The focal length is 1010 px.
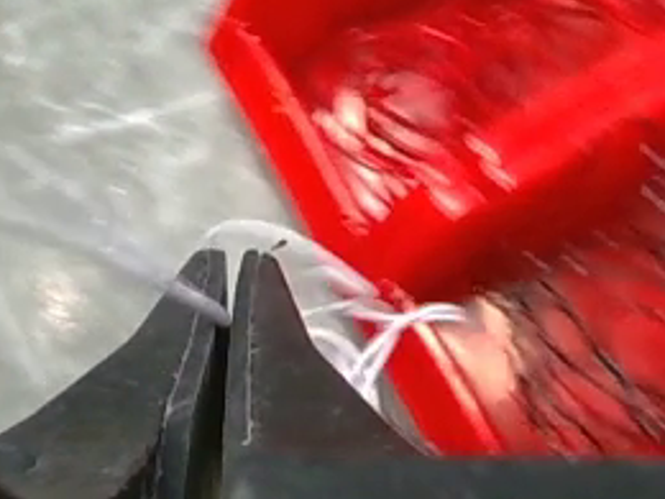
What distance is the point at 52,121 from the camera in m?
0.436

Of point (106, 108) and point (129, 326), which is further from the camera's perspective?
point (106, 108)

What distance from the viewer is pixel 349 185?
0.400 m

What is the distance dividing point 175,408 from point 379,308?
262 mm

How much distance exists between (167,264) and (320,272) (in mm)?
68

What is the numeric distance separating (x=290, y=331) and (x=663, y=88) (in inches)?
9.64

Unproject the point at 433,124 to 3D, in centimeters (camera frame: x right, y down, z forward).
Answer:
(4.0, -5.1, 40.7)

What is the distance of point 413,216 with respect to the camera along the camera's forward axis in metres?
0.328

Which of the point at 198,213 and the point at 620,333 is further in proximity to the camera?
the point at 198,213

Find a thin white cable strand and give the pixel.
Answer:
[367, 316]

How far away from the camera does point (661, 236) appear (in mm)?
384

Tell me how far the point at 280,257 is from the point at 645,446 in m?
0.150

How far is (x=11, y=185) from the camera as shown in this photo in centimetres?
42.9

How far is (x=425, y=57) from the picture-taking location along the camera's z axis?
0.414m

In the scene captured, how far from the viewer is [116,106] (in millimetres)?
434

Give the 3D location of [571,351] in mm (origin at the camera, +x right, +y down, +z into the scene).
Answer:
(87, 37, 377)

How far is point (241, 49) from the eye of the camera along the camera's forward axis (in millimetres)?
385

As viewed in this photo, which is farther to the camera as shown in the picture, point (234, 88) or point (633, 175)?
point (234, 88)
